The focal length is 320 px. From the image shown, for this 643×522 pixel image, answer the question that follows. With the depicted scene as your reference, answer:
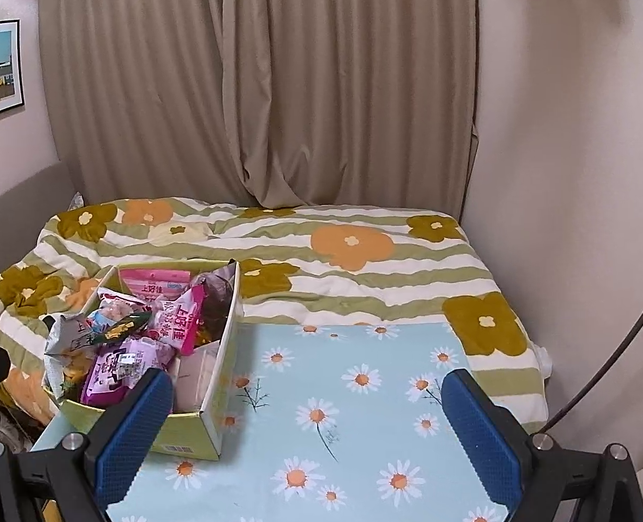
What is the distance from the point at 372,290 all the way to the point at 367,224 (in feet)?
1.280

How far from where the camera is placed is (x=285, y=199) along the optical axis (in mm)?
1431

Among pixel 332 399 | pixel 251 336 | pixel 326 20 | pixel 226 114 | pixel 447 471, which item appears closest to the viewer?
pixel 447 471

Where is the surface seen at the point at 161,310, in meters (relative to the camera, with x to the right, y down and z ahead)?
(-0.222, 0.067, 0.405)

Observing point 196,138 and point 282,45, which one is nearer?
point 282,45

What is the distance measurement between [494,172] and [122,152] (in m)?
1.834

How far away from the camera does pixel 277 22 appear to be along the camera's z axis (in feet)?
3.661

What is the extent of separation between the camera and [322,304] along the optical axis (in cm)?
90.6

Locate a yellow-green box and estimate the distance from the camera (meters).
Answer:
(186,434), 0.309 meters

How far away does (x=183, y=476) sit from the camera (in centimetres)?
32.4

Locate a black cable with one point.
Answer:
(638, 326)

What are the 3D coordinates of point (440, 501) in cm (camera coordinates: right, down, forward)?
(15.3, 29.2, 29.4)

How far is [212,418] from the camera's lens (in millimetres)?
321

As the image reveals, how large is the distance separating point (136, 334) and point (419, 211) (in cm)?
134.3

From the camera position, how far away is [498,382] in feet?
2.110

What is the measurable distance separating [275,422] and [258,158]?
120.5cm

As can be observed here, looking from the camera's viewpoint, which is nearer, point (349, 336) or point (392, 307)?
point (349, 336)

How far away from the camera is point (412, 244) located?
44.62 inches

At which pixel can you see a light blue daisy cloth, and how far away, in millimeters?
(356, 426), 403 millimeters

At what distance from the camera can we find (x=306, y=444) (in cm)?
37.9
